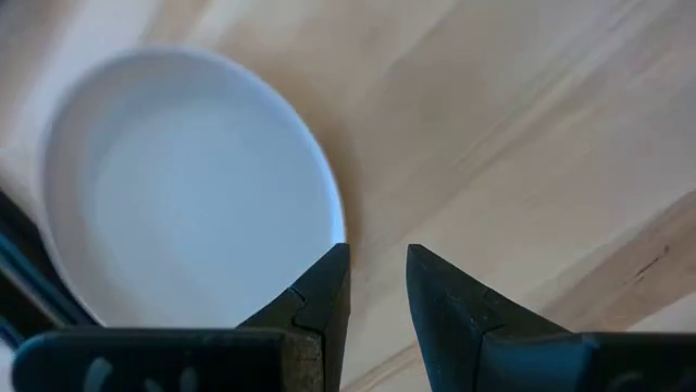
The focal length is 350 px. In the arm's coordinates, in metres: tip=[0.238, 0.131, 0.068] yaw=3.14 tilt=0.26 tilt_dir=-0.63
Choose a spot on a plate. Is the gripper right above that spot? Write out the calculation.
Plate: pixel (191, 213)
Spot straight below the gripper: (402, 204)
Offset right in the image ≈ -0.128 m
Offset up in the image ≈ -0.010 m
Image right, in the arm's axes = (cos(yaw), sin(yaw)) = (cos(3.14), sin(3.14)) = (-1.000, 0.002)
Image up, in the arm's axes = (-sin(yaw), cos(yaw)) = (-0.002, -1.000)
Move = offset right * image right + offset up * image up = -0.128 * (-1.000, 0.002) + (-0.010) * (-0.002, -1.000) = (0.128, 0.010) m
Goal = tip + move = (0.238, 0.131) + (0.128, 0.010) = (0.366, 0.141) m
Length of the move = sqrt(0.128^2 + 0.010^2) = 0.128 m
Lined up (within 0.02 m)? 0.128 >= 0.02, so no
